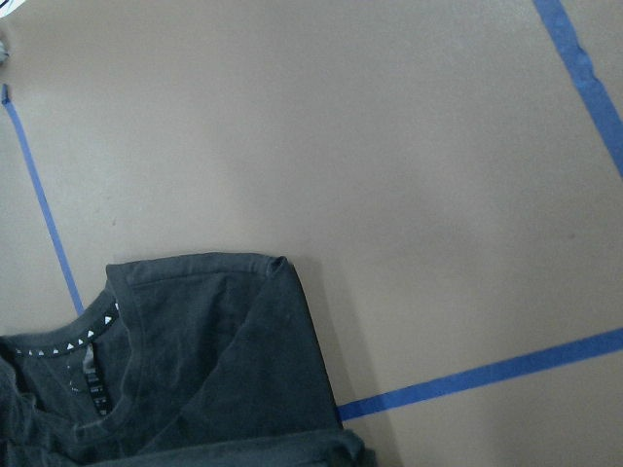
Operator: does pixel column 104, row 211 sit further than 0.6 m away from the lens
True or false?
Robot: False.
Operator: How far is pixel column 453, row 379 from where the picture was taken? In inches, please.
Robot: It's about 9.7 in away.
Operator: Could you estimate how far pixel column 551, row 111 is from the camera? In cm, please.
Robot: 21.7 cm.
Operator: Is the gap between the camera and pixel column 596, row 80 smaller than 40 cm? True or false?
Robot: True.
